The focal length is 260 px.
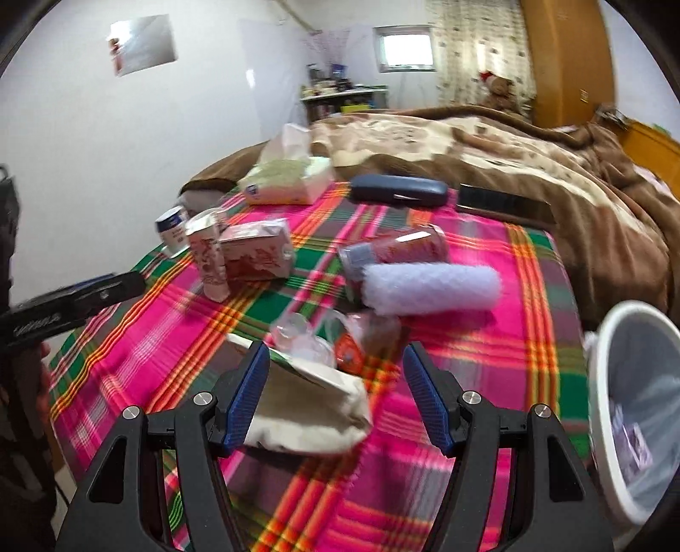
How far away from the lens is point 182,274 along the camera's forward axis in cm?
29.9

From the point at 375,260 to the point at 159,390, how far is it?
20.9cm

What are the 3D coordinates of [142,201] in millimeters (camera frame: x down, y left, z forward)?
(-413, 982, 1042)

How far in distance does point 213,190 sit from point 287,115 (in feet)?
5.61

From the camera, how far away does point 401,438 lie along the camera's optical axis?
13.1cm

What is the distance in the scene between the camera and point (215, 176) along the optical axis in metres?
0.65

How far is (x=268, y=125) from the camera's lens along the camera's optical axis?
1743 millimetres

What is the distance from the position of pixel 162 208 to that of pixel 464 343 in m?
1.50

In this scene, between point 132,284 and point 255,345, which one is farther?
point 132,284

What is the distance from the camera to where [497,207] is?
29.2 cm

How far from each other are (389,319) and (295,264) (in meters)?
0.14

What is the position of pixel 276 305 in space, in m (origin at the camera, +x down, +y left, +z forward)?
(0.022, 0.051, 0.234)

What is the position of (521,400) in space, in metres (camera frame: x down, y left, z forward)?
(0.078, -0.125, 0.127)

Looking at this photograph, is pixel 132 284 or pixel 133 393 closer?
pixel 132 284

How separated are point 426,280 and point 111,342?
336 mm

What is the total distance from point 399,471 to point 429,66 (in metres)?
2.80

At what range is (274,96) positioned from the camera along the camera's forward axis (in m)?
1.70

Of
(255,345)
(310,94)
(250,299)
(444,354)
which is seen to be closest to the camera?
(255,345)

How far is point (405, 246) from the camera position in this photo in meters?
0.19

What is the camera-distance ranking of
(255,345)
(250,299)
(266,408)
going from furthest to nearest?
(250,299), (266,408), (255,345)

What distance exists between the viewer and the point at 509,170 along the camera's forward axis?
0.49m

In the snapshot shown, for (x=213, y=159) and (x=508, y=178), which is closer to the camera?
(x=508, y=178)

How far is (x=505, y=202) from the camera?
29.9 centimetres
